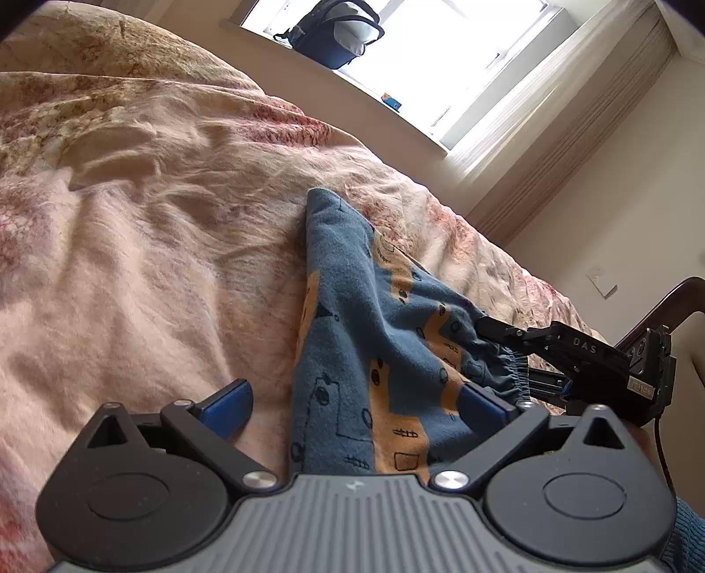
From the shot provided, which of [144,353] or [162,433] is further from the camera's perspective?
[144,353]

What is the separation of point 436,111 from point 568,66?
3.588ft

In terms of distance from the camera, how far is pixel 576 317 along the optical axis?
2.259ft

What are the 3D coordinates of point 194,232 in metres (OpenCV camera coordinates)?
(-0.098, -0.044, 0.179)

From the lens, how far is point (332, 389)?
145 millimetres

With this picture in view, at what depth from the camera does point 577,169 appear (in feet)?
4.810

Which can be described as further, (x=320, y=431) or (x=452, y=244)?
(x=452, y=244)

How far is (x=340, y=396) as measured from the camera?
145 millimetres

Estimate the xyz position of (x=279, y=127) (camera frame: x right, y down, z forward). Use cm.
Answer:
(-7.6, -17.5, 28.4)

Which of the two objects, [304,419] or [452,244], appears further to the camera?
[452,244]

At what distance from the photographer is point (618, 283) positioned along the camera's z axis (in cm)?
113.1

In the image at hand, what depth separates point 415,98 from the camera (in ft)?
6.350

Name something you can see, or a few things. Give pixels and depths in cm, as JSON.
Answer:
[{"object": "bed", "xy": [146, 264], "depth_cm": 14.2}]

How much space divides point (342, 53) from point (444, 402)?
66.74 inches

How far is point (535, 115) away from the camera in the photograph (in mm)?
1285

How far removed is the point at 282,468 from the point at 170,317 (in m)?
0.086

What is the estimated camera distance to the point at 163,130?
18.6 centimetres

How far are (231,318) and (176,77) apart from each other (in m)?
0.269
